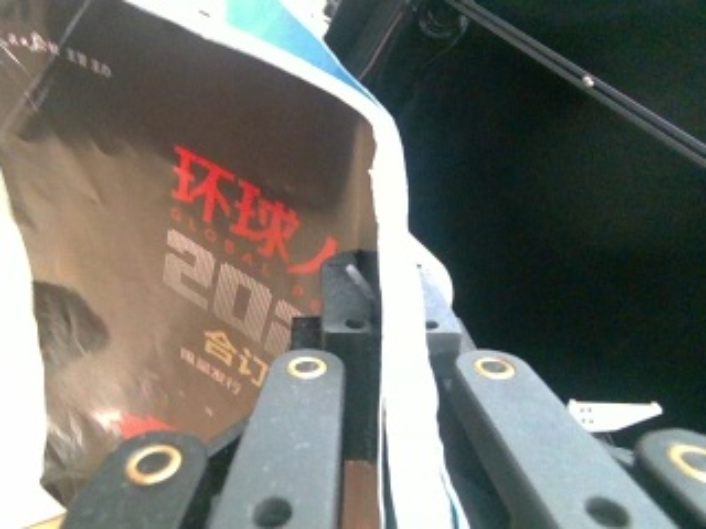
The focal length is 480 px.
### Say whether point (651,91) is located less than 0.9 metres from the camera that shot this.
No.

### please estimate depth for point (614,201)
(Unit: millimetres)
1280 millimetres.

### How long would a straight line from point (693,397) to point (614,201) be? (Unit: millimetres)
525 millimetres.

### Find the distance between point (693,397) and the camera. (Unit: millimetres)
1240 millimetres.

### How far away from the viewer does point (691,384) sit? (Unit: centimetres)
124 centimetres.

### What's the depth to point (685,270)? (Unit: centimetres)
121 centimetres.

